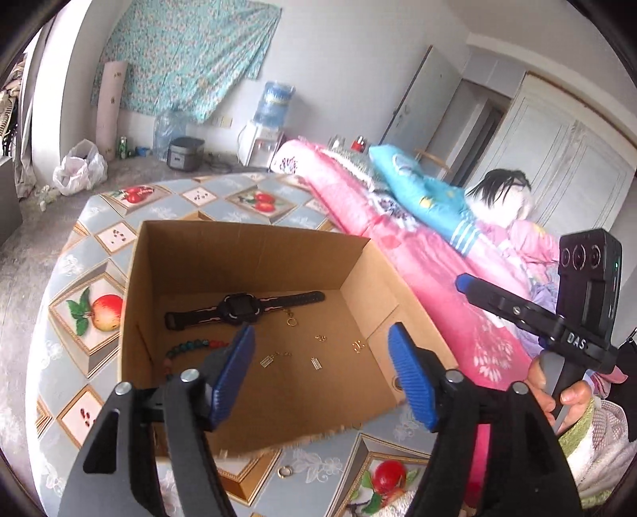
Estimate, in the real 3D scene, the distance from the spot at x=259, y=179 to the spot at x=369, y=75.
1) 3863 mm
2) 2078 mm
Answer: 2
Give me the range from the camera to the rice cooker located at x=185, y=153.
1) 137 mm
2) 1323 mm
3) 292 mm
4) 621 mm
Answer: 2
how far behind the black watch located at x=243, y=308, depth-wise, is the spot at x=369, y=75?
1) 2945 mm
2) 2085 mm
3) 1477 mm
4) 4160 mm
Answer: 3
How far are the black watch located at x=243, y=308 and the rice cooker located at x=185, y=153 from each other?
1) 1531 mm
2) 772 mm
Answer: 1
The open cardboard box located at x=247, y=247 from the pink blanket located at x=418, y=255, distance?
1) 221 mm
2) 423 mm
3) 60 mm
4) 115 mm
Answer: 2
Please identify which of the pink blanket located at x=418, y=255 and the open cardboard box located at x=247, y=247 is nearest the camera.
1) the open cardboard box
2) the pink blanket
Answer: 1
